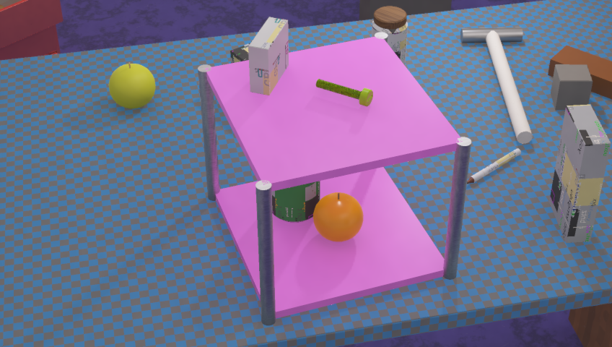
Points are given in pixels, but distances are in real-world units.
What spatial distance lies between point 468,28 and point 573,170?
0.549 meters

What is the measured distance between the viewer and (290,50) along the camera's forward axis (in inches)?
77.08

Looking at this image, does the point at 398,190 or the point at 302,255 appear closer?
the point at 302,255

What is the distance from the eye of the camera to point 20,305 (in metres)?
1.447

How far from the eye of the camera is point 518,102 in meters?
1.779

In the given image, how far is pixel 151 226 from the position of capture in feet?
5.161

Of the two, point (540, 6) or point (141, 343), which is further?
point (540, 6)

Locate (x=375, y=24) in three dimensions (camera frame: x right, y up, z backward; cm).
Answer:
(11.7, 24.9, -180.0)

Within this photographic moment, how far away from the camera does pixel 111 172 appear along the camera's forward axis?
1675 mm

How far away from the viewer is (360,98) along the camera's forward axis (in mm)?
1398

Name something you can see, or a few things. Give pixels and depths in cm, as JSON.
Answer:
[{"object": "block", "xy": [571, 85], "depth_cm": 177.1}, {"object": "box", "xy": [268, 56], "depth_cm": 139.4}]

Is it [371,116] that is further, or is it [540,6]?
[540,6]

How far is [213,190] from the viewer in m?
1.607

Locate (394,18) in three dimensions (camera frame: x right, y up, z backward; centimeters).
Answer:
(14.7, 25.8, -178.5)

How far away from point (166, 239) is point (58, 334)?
22.3cm

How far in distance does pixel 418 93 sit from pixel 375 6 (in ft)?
7.608

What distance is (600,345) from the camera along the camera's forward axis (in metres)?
2.548

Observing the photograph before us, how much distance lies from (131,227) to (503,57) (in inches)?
29.05
